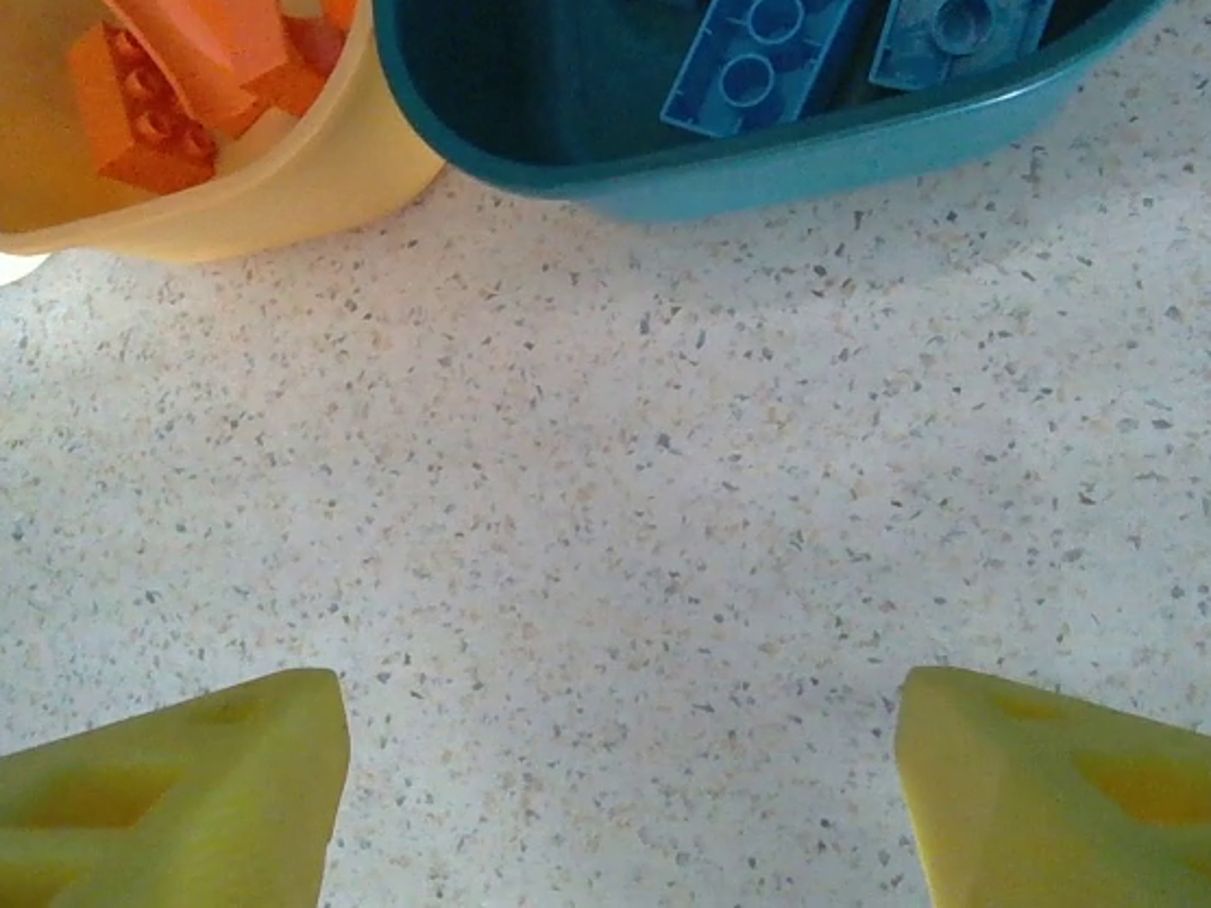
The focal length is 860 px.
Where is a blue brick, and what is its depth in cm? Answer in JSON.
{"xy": [769, 53], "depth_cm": 20.2}
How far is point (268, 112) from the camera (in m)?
0.283
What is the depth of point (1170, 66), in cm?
19.0
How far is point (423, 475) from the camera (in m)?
0.252
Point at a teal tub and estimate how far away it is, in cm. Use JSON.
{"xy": [528, 68], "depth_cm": 23.4}
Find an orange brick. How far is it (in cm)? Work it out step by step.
Location: (151, 146)
Edges: (92, 147), (170, 87)
Size in pixels = √((170 − 92)² + (147 − 87)²) = 98 px
Physical size ≈ 3.2 cm
Depth = focal length × physical size / size in pixels = 860 × 3.2 / 98 = 28.1 cm
